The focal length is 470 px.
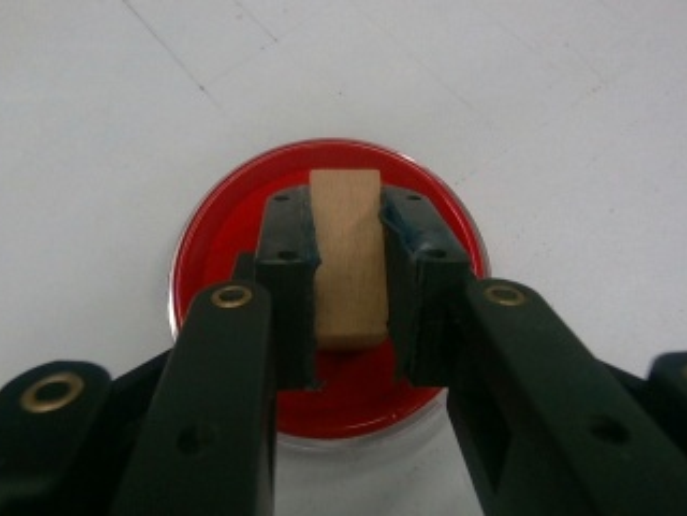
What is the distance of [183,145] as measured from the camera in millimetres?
145

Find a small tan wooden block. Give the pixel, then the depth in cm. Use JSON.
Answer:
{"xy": [348, 244], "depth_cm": 10.3}

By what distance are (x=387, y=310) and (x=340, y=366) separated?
17 millimetres

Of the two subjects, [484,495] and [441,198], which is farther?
[441,198]

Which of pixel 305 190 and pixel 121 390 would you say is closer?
pixel 121 390

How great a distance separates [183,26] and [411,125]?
0.291ft

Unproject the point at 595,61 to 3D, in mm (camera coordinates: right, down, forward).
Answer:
(80, -63, 152)

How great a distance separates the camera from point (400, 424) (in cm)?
11.3

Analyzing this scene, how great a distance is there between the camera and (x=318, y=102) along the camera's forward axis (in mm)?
149

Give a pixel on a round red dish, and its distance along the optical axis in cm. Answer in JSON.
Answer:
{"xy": [220, 248], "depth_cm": 12.0}

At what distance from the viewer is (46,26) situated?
0.163m

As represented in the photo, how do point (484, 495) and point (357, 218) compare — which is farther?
point (357, 218)

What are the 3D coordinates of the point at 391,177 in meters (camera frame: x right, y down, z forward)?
(0.013, -0.022, 0.126)

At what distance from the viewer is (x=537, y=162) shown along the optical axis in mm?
141

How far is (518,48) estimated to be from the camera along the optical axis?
0.155 meters

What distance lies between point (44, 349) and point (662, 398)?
13.9cm

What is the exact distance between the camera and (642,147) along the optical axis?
0.465 feet

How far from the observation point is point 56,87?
0.505 ft
